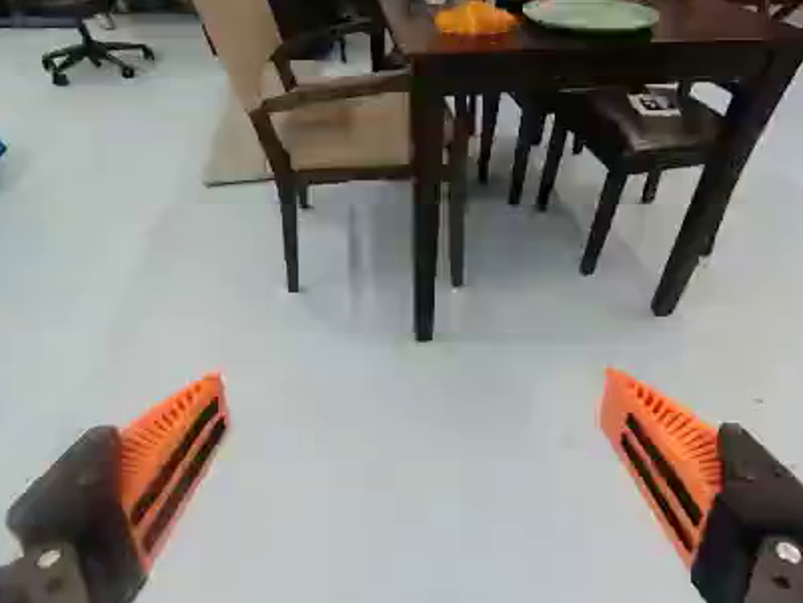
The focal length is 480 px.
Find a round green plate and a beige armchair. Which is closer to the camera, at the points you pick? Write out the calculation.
Round green plate: at (631, 13), depth ≈ 93.7 cm
Beige armchair: at (335, 129), depth ≈ 116.2 cm
Compare the depths: 93.7 < 116.2
Answer: round green plate
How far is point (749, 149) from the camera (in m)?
1.018
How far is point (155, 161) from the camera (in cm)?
200.6
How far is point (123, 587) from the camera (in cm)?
11.8
